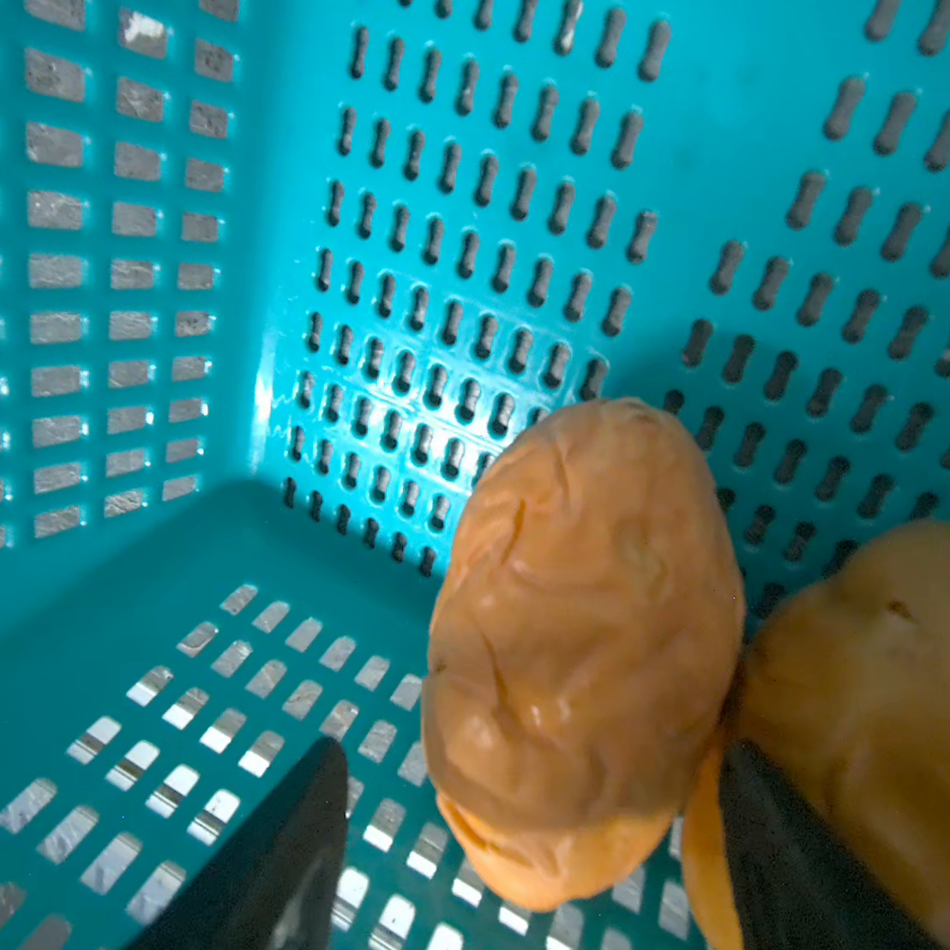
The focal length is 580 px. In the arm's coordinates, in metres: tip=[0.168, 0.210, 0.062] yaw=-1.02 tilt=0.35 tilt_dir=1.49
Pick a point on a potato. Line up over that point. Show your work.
Potato: pixel (586, 626)
Going straight down, the gripper lands at: (546, 765)
Gap right in the picture ≈ 0.006 m
Gap up in the picture ≈ 0.023 m
Picture right, in the arm's axes = (cos(yaw), sin(yaw)) = (cos(-1.02), sin(-1.02)) = (0.523, -0.852)
Picture up, in the arm's axes = (-sin(yaw), cos(yaw)) = (0.852, 0.523)
Move = gap right × picture right + gap up × picture up = 0.006 × (0.523, -0.852) + 0.023 × (0.852, 0.523) = (0.023, 0.007) m
New position = tip + move = (0.168, 0.210) + (0.023, 0.007) = (0.191, 0.217) m
Length of the move = √(0.023² + 0.007²) = 0.024 m
Lined up to begin with (within 0.02 m)? 0.024 ≥ 0.02, so no
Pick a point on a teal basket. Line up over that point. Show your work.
Teal basket: pixel (215, 212)
Going straight down, the gripper lands at: (546, 765)
Gap right in the picture ≈ -0.087 m
Gap up in the picture ≈ 0.085 m
Picture right, in the arm's axes = (cos(yaw), sin(yaw)) = (cos(-1.02), sin(-1.02)) = (0.523, -0.852)
Picture up, in the arm's axes = (-sin(yaw), cos(yaw)) = (0.852, 0.523)
Move = gap right × picture right + gap up × picture up = -0.087 × (0.523, -0.852) + 0.085 × (0.852, 0.523) = (0.027, 0.119) m
New position = tip + move = (0.168, 0.210) + (0.027, 0.119) = (0.195, 0.329) m
Length of the move = √(0.027² + 0.119²) = 0.122 m
Lined up to begin with (within 0.02 m)? 0.122 ≥ 0.02, so no
